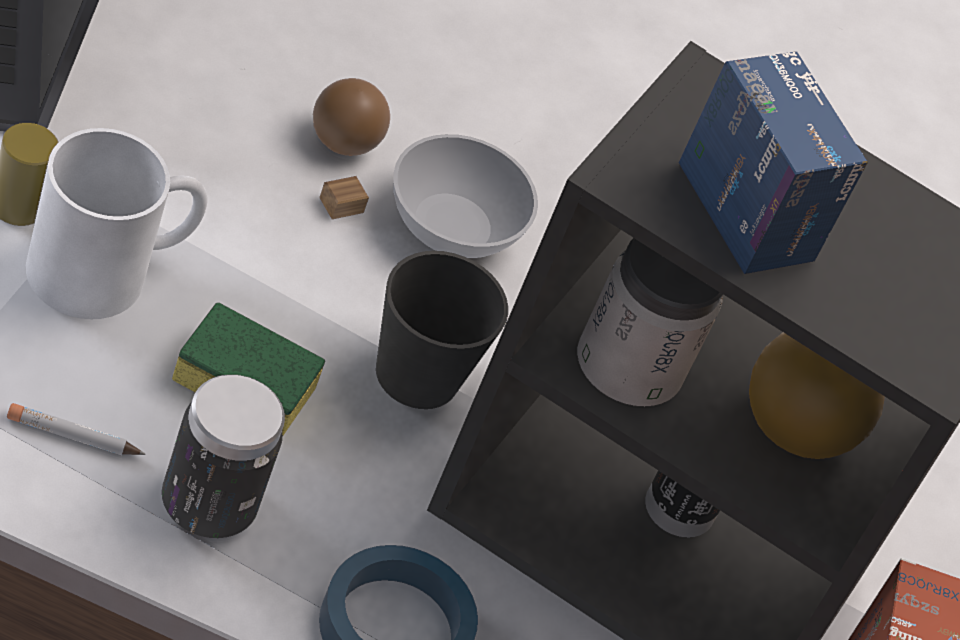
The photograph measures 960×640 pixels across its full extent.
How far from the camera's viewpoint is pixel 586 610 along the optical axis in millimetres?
1890

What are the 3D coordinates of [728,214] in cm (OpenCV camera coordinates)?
(14.4, -6.1, 166.1)

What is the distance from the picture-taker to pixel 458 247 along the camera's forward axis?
202.5cm

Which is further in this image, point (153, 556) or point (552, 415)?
point (552, 415)

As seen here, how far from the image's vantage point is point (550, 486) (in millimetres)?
1939

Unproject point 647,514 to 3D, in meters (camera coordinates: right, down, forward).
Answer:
(0.114, 0.132, 1.946)

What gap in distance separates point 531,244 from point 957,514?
0.36 m

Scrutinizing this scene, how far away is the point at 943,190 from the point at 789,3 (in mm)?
215

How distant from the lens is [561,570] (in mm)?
1896

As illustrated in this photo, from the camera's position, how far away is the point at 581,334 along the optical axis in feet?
5.95

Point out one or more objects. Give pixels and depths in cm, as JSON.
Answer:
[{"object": "box", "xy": [771, 161], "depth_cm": 161.2}, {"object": "mug", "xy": [97, 247], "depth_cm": 188.5}]

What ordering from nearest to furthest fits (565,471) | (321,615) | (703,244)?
1. (703,244)
2. (321,615)
3. (565,471)

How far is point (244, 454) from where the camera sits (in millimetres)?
1783

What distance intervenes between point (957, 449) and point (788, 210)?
1.683ft

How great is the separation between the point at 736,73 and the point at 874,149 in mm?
650

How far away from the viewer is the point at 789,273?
5.471 ft

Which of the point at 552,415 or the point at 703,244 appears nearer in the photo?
the point at 703,244

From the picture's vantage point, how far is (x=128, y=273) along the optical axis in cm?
191.9
